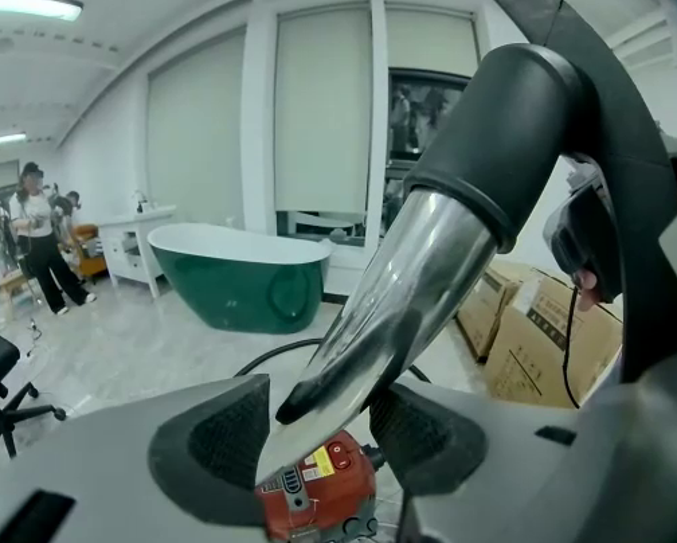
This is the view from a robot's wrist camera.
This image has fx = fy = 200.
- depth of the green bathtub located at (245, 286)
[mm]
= 1033
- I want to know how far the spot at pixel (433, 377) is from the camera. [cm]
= 99.8
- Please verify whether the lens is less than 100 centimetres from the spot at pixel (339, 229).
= no
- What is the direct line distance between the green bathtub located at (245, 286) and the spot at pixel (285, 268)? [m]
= 0.255
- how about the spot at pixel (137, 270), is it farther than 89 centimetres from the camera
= yes
